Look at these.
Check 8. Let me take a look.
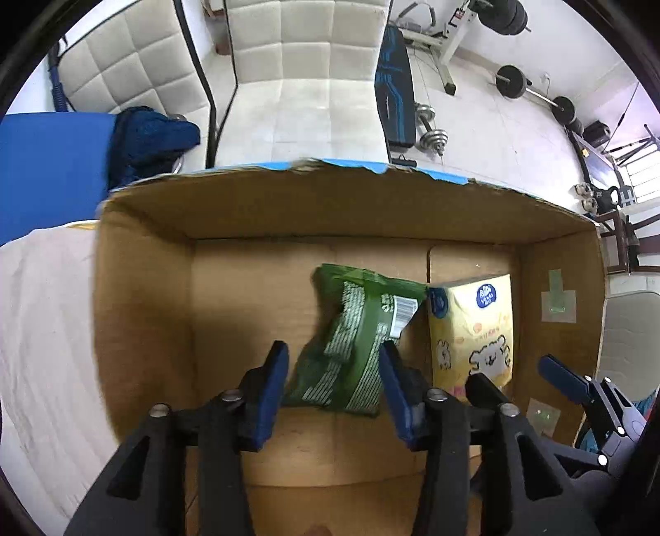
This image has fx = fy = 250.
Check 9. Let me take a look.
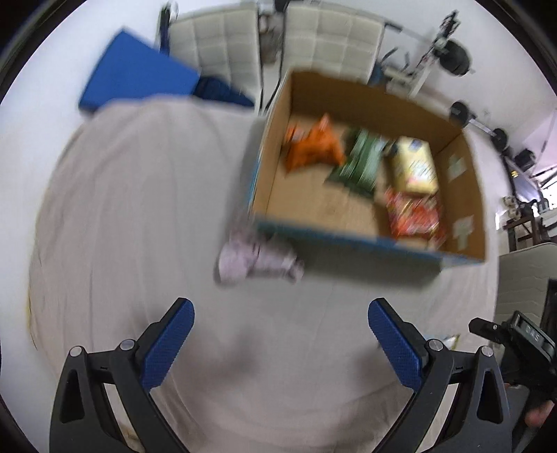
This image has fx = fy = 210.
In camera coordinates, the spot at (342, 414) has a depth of 24.6 cm.
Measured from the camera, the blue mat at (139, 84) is 44.4 cm away.
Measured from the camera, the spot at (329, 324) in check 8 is 18.6 cm away.
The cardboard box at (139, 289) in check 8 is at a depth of 11.9 cm.
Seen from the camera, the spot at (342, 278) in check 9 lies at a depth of 29.9 cm.
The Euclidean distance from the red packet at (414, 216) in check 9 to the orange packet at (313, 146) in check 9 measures 18.9 cm.
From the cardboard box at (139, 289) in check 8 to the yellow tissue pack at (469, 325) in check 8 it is 21.5 cm.
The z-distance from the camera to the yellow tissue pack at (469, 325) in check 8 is 15.6 cm.
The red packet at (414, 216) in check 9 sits 28.4 cm from the camera.
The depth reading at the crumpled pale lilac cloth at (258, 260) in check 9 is 28.1 cm.
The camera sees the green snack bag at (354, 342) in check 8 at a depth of 15.5 cm.
